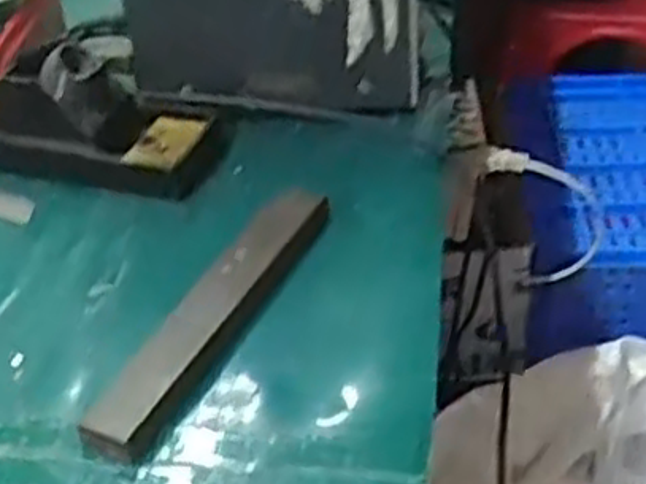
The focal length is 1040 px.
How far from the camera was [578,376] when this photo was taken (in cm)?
95.5

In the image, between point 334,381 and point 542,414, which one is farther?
point 542,414

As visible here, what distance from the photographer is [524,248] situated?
1077 millimetres

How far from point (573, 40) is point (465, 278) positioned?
1.841ft

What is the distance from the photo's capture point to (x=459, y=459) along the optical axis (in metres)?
0.85

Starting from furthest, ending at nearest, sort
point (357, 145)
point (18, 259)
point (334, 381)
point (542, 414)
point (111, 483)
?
point (542, 414)
point (357, 145)
point (18, 259)
point (334, 381)
point (111, 483)

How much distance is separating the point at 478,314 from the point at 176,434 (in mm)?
670

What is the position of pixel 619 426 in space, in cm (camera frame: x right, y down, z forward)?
(26.2, 16.4, 95.3)

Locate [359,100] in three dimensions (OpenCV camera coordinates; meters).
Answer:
(0.023, -0.093, 0.696)

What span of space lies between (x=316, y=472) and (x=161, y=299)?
0.488 ft

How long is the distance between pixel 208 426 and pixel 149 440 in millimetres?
29

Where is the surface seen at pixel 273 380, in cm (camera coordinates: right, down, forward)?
(-2.4, 6.7, 50.6)

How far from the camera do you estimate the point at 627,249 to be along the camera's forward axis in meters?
1.08

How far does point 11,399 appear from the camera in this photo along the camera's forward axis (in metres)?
0.50

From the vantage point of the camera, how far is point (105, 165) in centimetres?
63.6

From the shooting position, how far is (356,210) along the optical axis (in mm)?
622

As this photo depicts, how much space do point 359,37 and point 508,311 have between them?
1.706ft

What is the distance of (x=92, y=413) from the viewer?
49.0 centimetres

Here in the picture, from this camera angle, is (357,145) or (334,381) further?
(357,145)

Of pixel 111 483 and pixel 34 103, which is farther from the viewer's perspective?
pixel 34 103

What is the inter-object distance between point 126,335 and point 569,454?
0.54 m

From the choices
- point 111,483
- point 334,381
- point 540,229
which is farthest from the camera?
point 540,229

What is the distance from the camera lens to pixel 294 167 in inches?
25.03
